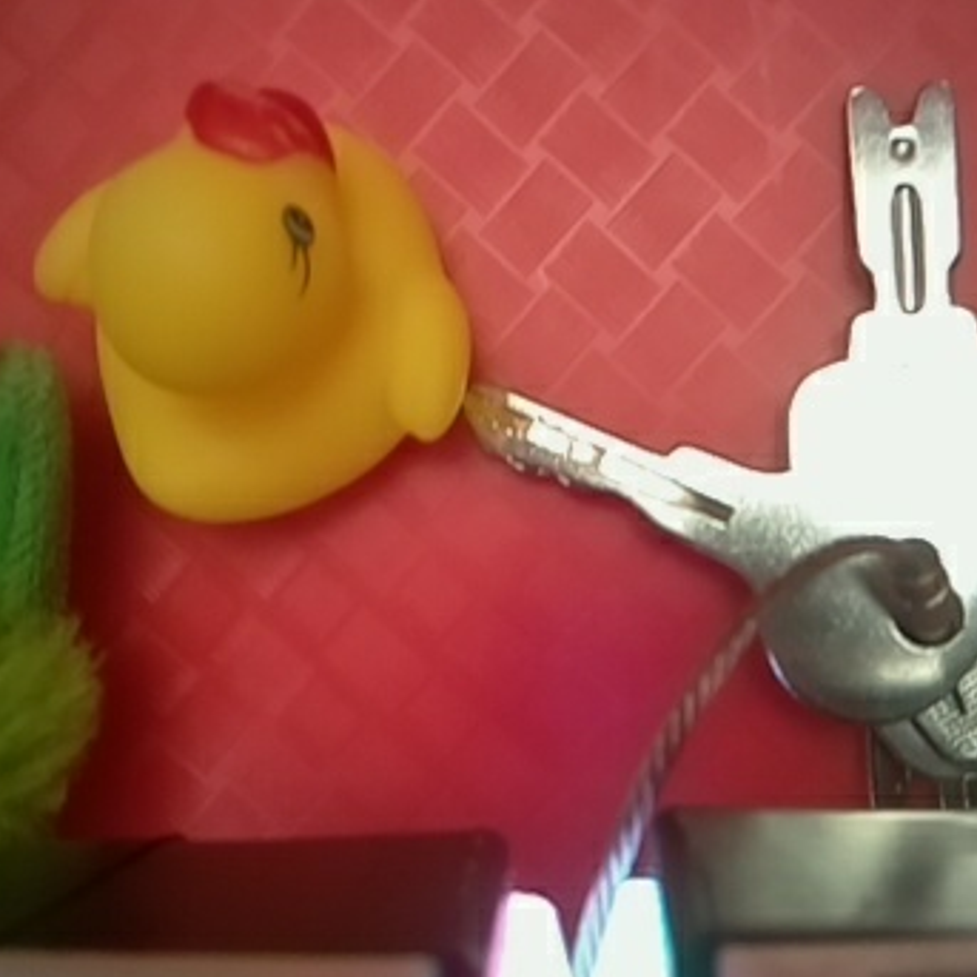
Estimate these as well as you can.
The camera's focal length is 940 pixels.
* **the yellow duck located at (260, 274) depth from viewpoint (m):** 0.063
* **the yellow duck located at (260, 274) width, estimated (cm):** 2.9
